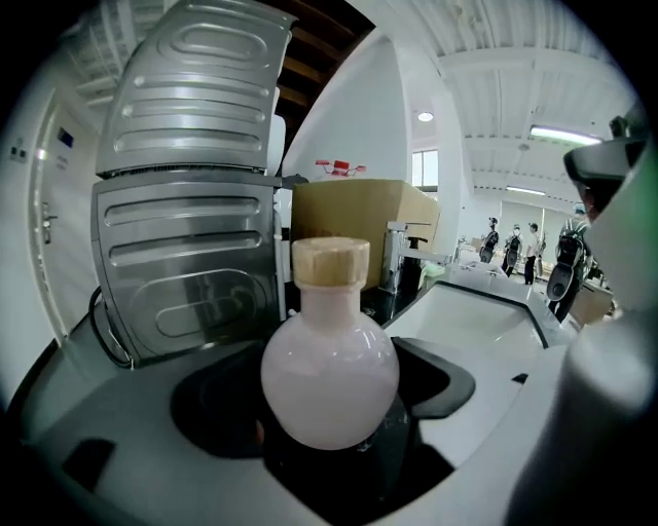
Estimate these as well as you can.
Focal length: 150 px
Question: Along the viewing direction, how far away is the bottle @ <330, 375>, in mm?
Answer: 62 mm

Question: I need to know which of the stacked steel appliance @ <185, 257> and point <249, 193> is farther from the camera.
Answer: point <249, 193>

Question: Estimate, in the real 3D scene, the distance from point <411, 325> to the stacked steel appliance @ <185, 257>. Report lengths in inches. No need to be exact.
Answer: 21 in

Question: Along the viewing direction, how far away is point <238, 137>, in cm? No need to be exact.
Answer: 31 cm

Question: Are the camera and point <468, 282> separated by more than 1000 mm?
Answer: no

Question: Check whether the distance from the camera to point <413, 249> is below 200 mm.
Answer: no

